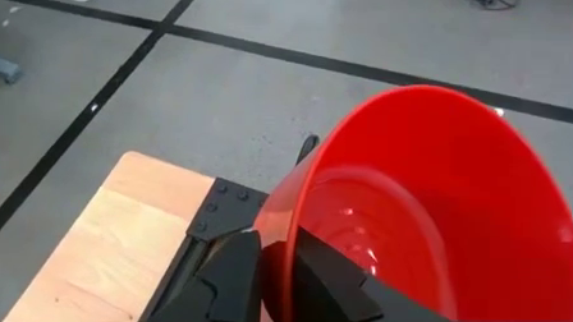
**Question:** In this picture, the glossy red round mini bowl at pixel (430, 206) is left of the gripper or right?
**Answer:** It's right for the glossy red round mini bowl at pixel (430, 206).

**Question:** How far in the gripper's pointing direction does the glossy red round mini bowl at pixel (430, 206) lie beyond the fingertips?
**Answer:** About 4.1 centimeters along the axis.

